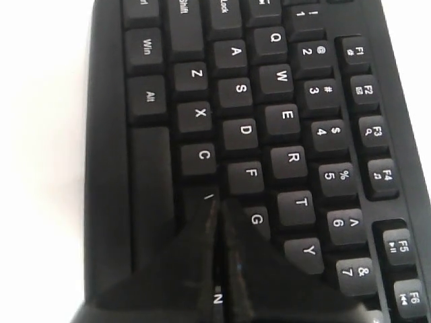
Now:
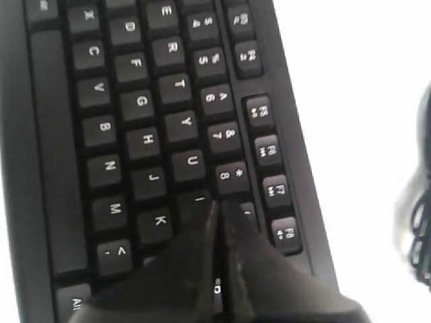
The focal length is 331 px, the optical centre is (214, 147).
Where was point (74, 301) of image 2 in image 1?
out of view
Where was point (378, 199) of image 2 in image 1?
out of view
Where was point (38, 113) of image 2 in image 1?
[135, 222]
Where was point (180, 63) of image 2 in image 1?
[304, 175]
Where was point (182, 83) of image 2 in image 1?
[306, 201]
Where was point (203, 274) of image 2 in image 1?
on the gripper
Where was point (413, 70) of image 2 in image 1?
out of view
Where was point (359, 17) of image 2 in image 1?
out of view
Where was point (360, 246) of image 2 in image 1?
out of view
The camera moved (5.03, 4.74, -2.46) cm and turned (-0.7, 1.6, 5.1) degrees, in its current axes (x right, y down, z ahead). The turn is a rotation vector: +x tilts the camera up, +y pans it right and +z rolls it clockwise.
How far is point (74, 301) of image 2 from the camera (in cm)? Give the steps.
Match in image 1: out of view, so can't triangulate
Depth ≈ 14.4 cm
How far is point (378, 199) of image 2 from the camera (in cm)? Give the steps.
Match in image 1: out of view, so can't triangulate
Depth ≈ 17.7 cm
